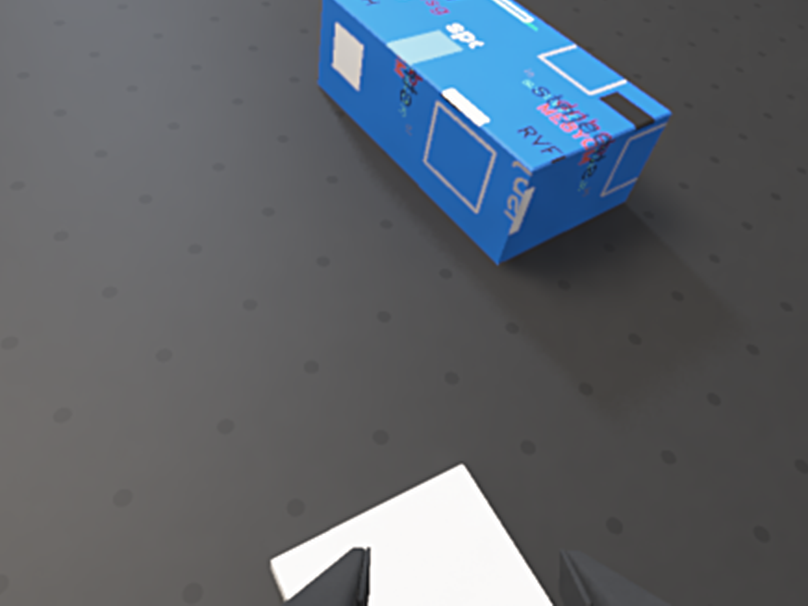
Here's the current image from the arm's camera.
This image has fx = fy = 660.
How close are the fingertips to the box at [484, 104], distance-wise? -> Approximately 17.6 cm
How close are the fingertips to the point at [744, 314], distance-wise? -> Approximately 19.5 cm
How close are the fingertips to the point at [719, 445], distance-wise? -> Approximately 13.8 cm
